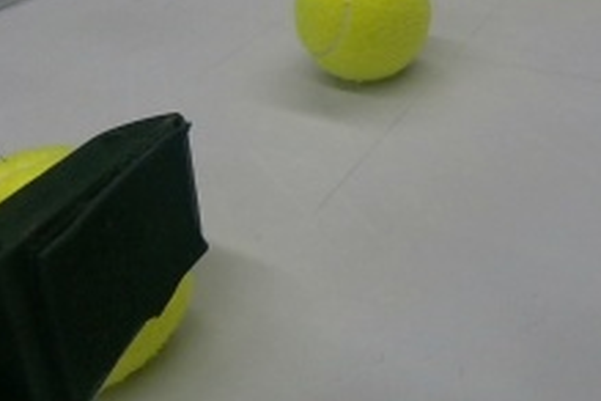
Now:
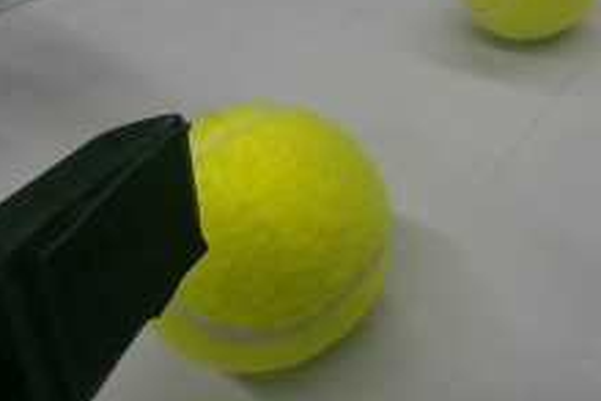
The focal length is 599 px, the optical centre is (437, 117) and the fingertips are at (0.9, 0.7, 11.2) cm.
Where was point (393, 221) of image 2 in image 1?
[218, 255]
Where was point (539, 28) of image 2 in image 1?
[374, 69]
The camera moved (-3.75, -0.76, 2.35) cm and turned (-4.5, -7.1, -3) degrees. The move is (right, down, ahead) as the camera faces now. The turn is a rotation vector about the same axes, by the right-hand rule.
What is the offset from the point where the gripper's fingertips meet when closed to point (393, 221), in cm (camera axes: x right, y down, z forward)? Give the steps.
Match in image 1: (218, 255)
Lens distortion: small
With the camera's turn undone = (218, 255) rotated by (4.5, 7.1, 3) degrees = (296, 193)
Shift in x = 296 − 393 = -97 px
Pixels from centre = 296 − 437 = -141 px
Depth = (focal length × move right − pixels from centre × move ahead) / shift = (599 × (-3.75) − (-141) × 2.35) / (-97) = (-2246.25 − (-331.35)) / (-97) = -1914.9 / (-97) = 19.7 cm
Right of the camera = (x − centre x) × depth / focal length = (393 − 437) × 19.7 / 599 = -1.4 cm
Down from the camera = (y − centre y) × depth / focal length = (221 − 117) × 19.7 / 599 = 3.4 cm
Offset = (right, down, depth) − fingertips = (-1.4, 3.4, 19.7) − (0.9, 0.7, 11.2) = (-2.3, 2.7, 8.5) cm
Between the fingers? no
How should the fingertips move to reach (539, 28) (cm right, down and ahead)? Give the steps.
Match in image 1: (374, 69)
Lens distortion: small
With the camera's turn undone = (374, 69) rotated by (4.5, 7.1, 3) degrees = (452, 20)
Shift in x = 452 − 539 = -87 px
Pixels from centre = 452 − 437 = 15 px
Depth = (focal length × move right − pixels from centre × move ahead) / shift = (599 × (-3.75) − 15 × 2.35) / (-87) = (-2246.25 − 35.25) / (-87) = -2281.5 / (-87) = 26.2 cm
Right of the camera = (x − centre x) × depth / focal length = (539 − 437) × 26.2 / 599 = 4.5 cm
Down from the camera = (y − centre y) × depth / focal length = (28 − 117) × 26.2 / 599 = -3.9 cm
Offset = (right, down, depth) − fingertips = (4.5, -3.9, 26.2) − (0.9, 0.7, 11.2) = (3.6, -4.6, 15.0) cm
Between the fingers? no
